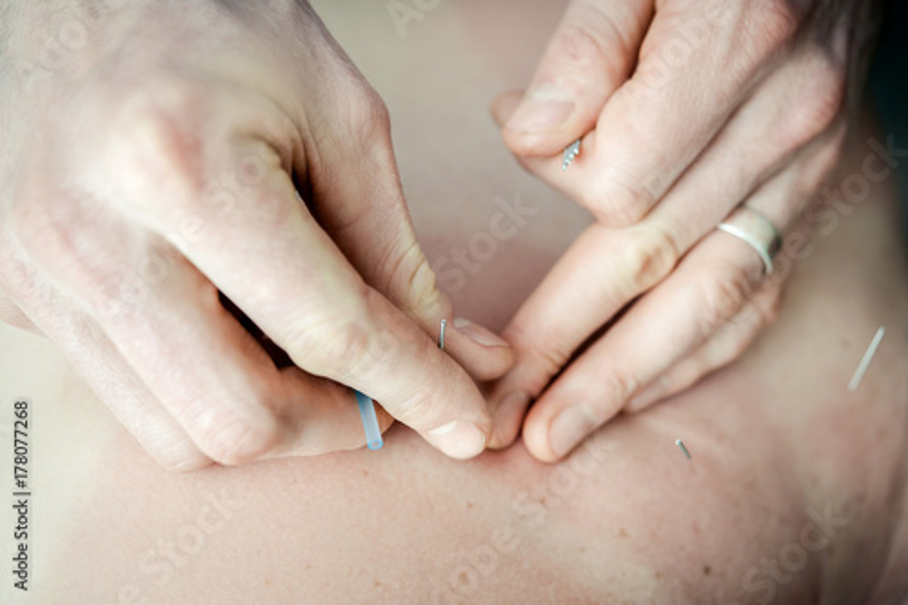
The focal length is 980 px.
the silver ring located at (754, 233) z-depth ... 264 mm
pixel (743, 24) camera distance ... 244 mm
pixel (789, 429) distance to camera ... 260 mm
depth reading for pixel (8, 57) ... 208 mm
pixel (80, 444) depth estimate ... 228 mm
